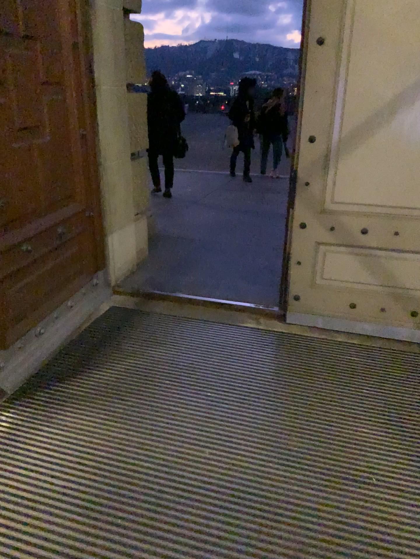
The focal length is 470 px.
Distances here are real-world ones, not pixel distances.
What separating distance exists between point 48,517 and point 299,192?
7.21 feet

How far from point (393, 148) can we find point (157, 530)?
2.29 meters

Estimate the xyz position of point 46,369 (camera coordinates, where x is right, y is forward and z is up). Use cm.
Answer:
(-93, 265, -55)

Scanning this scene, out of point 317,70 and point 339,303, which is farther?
point 339,303

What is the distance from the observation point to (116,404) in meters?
2.37

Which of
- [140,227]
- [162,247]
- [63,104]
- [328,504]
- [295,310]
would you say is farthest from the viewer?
[162,247]

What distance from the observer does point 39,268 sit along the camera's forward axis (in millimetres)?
2637

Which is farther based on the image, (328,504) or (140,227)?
(140,227)

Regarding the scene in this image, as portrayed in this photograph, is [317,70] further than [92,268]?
No

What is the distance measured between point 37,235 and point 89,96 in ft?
3.48

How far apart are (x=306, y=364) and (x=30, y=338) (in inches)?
62.3

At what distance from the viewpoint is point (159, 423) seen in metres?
2.24

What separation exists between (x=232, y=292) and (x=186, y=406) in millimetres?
1357

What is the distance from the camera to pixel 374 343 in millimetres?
2984

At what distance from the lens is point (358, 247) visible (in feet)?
9.64

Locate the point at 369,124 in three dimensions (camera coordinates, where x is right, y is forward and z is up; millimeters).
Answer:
(922, 2674, 856)

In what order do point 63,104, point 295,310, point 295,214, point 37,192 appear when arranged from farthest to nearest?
point 295,310 > point 295,214 > point 63,104 > point 37,192

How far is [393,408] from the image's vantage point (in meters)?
2.36

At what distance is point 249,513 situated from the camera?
1.77 m

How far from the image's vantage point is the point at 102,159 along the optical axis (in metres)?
3.31

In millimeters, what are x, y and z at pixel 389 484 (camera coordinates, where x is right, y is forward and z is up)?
(738, 1907, -867)

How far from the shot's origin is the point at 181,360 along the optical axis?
109 inches

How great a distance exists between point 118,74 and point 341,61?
5.37 ft
